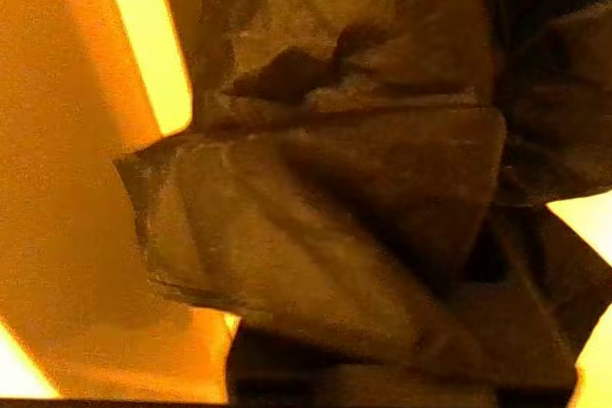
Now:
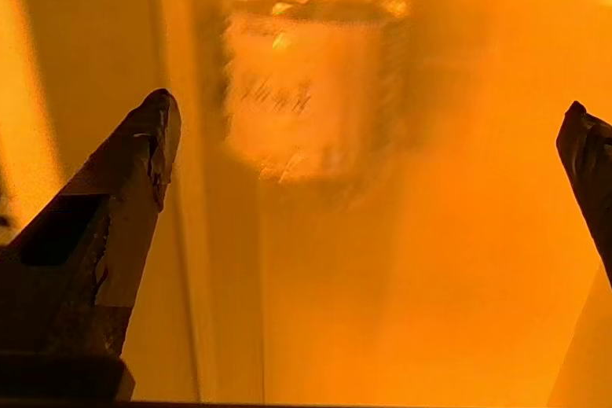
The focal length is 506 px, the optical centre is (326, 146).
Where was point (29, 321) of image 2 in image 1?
on the gripper
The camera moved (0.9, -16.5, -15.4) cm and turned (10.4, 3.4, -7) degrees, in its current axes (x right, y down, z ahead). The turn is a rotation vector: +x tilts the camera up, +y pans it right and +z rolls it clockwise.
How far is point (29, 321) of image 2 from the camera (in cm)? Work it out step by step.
In image 1: it moves with the camera, so can't triangulate
Depth ≈ 6.3 cm
